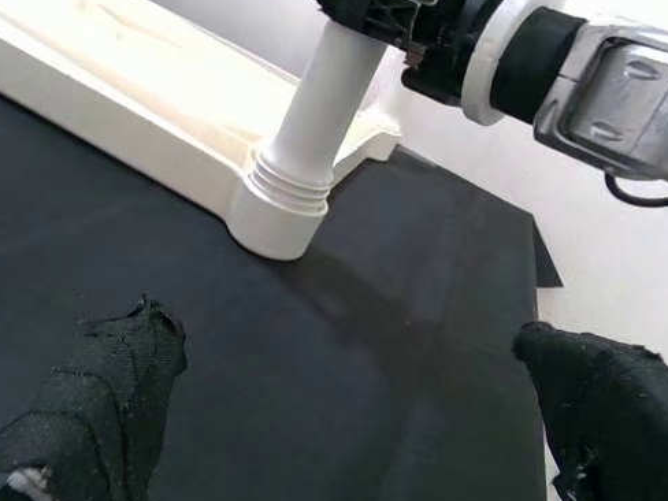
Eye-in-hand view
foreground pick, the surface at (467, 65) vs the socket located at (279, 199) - The surface at (467, 65)
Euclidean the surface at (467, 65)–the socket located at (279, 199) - 5.7 in
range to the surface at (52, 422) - 2.5 in
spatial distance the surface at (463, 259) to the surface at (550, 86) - 12.1 in
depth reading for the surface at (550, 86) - 10.2 in
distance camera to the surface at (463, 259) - 21.8 in
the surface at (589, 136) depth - 10.1 in
